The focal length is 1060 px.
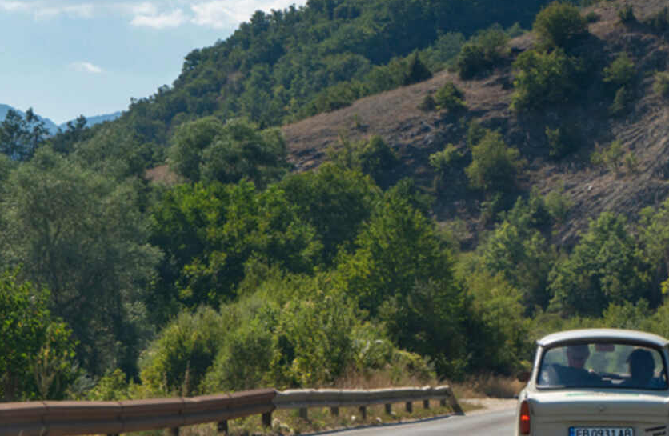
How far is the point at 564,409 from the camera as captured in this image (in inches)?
387

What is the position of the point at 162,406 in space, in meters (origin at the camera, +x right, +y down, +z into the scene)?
(-2.52, 2.78, 15.68)

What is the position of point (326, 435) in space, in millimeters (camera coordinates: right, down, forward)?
(-146, 4181, 20282)

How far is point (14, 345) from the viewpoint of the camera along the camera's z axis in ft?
70.5

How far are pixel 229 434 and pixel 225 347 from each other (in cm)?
1654

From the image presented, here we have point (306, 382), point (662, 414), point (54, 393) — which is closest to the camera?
point (662, 414)

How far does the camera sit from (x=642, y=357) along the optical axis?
34.0ft

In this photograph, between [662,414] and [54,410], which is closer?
[662,414]

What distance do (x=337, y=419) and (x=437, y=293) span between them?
3346 centimetres

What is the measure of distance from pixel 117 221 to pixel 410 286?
17029 millimetres

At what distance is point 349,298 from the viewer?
193 feet

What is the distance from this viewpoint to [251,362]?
3252cm

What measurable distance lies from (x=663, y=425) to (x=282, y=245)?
222ft

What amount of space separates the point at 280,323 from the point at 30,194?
24688 mm

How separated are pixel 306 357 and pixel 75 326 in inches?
1088

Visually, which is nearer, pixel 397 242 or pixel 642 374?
pixel 642 374

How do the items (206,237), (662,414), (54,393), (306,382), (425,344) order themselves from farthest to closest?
1. (206,237)
2. (425,344)
3. (306,382)
4. (54,393)
5. (662,414)

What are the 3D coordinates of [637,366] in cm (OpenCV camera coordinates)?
(301, 147, 1034)

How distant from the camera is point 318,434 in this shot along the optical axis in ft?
67.9

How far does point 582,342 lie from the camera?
1045cm

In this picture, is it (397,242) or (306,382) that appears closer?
(306,382)

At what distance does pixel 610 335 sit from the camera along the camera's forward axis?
413 inches

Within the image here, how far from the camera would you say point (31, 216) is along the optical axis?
57.4 meters
